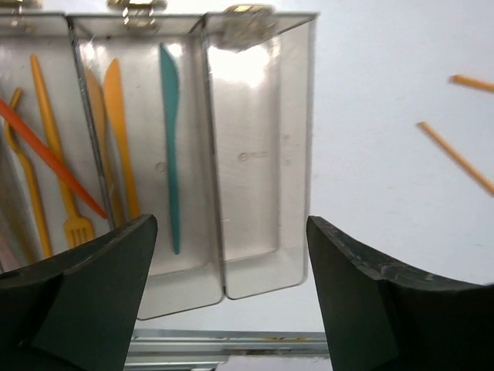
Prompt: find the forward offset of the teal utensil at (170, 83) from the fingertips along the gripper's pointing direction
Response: 14.7 cm.

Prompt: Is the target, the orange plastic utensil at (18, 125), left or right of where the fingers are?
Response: Left.

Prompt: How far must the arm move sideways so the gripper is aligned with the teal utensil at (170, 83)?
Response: Left by 5.5 cm.

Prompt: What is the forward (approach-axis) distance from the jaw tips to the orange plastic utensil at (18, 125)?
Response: 7.3 cm.

